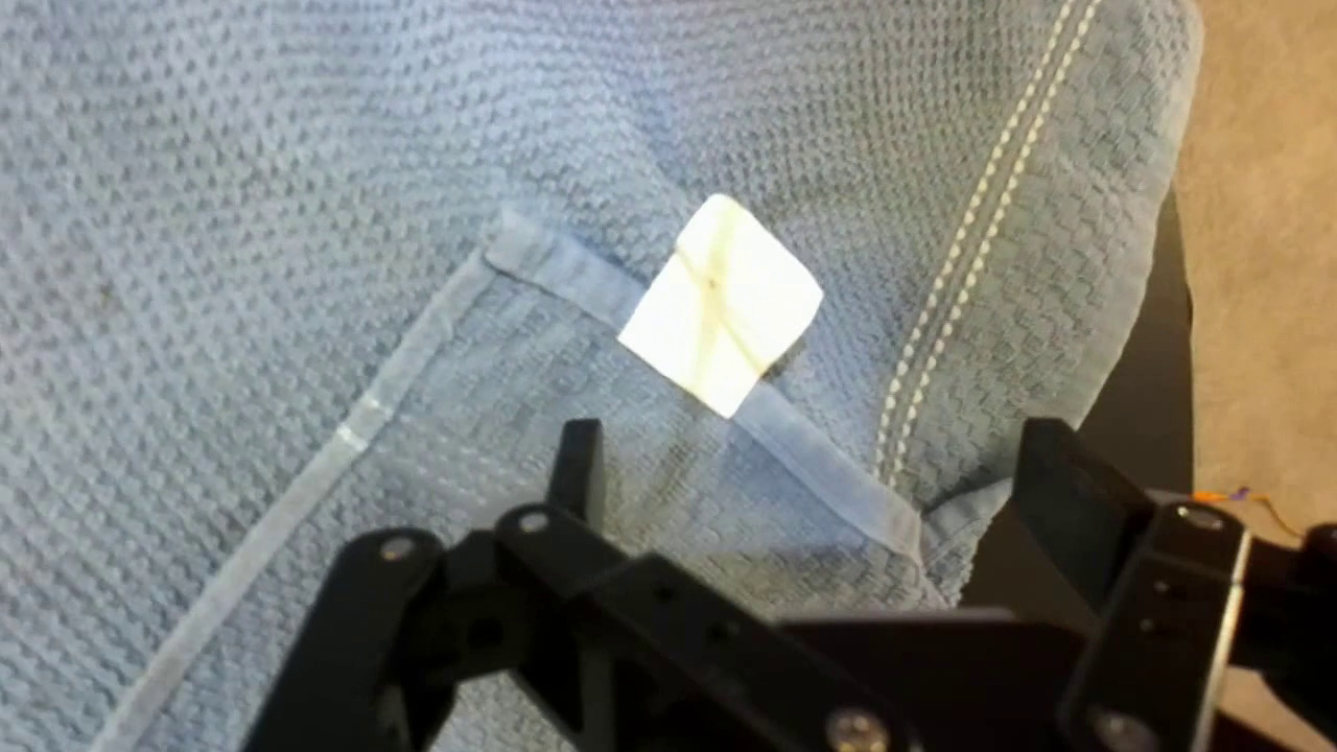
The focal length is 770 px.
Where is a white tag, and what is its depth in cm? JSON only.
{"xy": [726, 309], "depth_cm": 17.9}
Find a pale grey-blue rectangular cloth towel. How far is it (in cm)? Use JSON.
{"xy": [350, 200], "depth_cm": 17.0}
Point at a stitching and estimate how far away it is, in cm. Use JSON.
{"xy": [1009, 126], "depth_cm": 23.6}
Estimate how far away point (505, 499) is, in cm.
18.9
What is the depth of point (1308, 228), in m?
1.523
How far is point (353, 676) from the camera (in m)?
0.084
